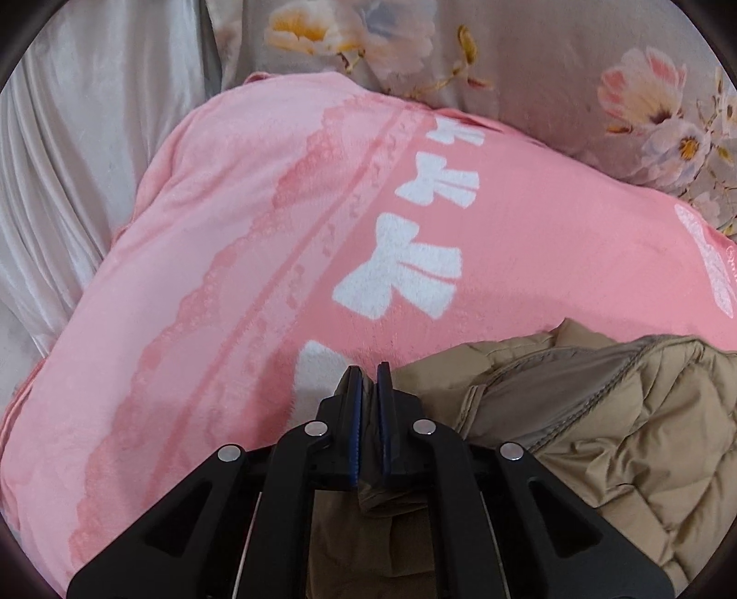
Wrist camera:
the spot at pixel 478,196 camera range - 0.295 meters
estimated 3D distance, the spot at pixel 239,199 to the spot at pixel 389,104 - 0.306 meters
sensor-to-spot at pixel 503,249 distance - 0.249 meters
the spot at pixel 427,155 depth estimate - 0.335 meters
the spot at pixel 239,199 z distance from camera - 0.290 meters
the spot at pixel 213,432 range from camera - 0.150 meters
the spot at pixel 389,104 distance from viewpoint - 0.401 meters
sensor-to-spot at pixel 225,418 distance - 0.157 meters
